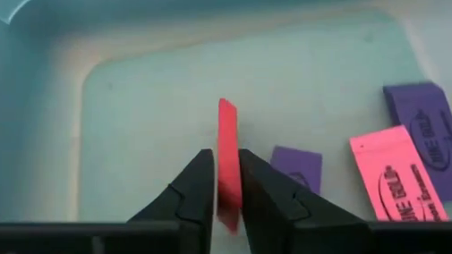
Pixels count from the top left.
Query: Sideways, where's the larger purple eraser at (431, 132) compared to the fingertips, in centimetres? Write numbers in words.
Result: Right eight centimetres.
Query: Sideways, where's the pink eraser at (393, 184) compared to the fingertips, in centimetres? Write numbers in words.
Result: Right six centimetres.
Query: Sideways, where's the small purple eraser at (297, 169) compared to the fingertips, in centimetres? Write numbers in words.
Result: Right three centimetres.
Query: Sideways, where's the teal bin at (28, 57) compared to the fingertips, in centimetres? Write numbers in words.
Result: Left nine centimetres.
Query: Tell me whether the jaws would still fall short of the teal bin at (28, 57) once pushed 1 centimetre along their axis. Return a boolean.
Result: True
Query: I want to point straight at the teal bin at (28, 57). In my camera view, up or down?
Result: Up.
